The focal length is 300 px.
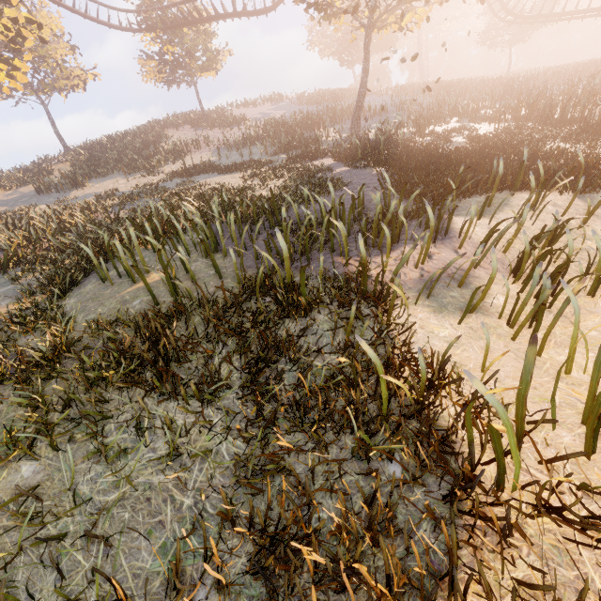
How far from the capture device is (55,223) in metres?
11.6

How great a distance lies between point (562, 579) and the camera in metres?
1.72

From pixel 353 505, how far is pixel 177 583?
140cm

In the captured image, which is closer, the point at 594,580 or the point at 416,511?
the point at 594,580

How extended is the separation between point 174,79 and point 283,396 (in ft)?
140

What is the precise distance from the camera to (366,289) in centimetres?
459

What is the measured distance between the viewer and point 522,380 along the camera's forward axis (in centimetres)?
219

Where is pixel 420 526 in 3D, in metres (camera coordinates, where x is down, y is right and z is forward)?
(1.65, 0.87, 2.19)

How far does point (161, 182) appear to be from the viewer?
19156 millimetres

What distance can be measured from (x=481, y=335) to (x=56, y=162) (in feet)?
130

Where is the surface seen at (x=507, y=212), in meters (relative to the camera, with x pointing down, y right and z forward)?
(-2.11, 4.98, 7.23)

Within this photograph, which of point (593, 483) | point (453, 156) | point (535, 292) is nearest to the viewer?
point (593, 483)

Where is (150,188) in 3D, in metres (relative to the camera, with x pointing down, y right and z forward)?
(-6.89, -9.19, 18.44)

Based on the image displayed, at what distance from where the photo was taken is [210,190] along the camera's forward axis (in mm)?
14242

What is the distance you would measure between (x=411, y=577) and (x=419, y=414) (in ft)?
4.28

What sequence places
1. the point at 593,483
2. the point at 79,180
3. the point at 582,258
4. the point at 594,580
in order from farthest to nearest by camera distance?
the point at 79,180
the point at 582,258
the point at 593,483
the point at 594,580

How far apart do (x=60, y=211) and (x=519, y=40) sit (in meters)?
54.5

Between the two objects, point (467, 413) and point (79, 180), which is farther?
point (79, 180)

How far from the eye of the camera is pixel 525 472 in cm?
230

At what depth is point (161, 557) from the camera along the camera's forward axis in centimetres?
246

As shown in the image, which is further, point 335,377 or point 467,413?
point 335,377

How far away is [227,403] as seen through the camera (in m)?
3.35

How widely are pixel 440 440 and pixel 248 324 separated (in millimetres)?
2803
